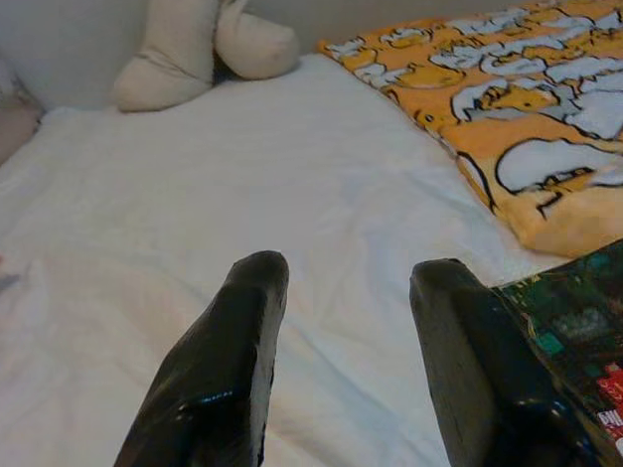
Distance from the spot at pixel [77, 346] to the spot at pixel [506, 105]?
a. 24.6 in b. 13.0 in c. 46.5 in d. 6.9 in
a.
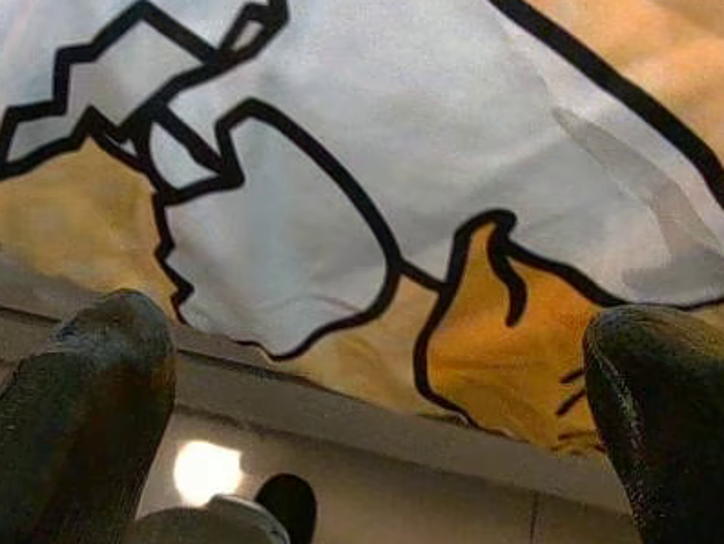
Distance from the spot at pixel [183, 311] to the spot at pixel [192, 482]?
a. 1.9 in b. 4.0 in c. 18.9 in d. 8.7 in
c.
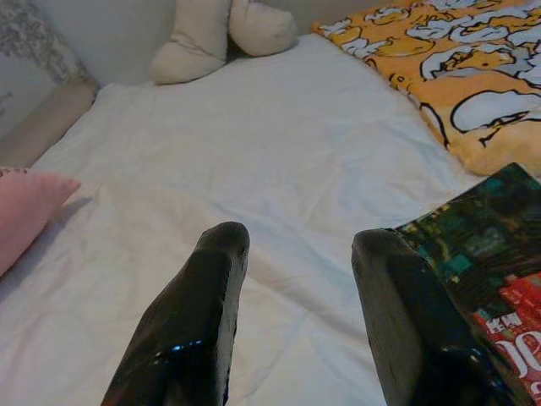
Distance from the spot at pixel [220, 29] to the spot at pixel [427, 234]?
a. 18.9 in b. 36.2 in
b.
